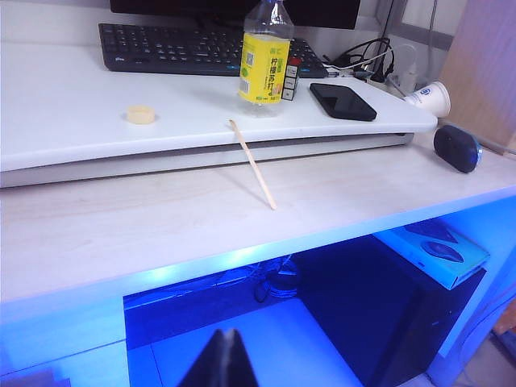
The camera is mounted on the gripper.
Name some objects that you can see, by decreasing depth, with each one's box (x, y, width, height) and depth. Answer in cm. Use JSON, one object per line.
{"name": "black computer case", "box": [295, 235, 190, 152], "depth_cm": 92.0}
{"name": "black computer mouse", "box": [421, 240, 43, 23], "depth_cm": 82.6}
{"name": "blue mouse box", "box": [374, 218, 115, 71], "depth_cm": 80.6}
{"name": "white paper cup", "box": [403, 81, 48, 37], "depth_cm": 72.8}
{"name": "black keyboard", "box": [99, 23, 228, 55], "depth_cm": 65.9}
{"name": "black smartphone", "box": [310, 83, 67, 38], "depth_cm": 63.3}
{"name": "wooden stick", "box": [229, 119, 48, 91], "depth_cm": 49.8}
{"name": "yellow bottle", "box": [239, 0, 55, 106], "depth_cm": 48.4}
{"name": "beige round cap", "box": [127, 105, 28, 19], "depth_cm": 46.2}

